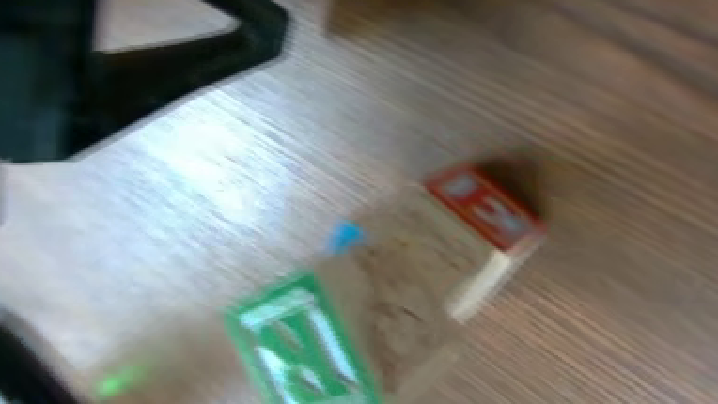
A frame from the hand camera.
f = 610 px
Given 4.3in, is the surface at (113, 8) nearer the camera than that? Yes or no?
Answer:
No.
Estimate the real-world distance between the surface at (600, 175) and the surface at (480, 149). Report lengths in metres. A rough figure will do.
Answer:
0.03m.
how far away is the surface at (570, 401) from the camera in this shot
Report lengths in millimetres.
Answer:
186mm.
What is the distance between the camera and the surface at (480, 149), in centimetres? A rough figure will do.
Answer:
18cm.
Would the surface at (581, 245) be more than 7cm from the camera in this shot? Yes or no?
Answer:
Yes.
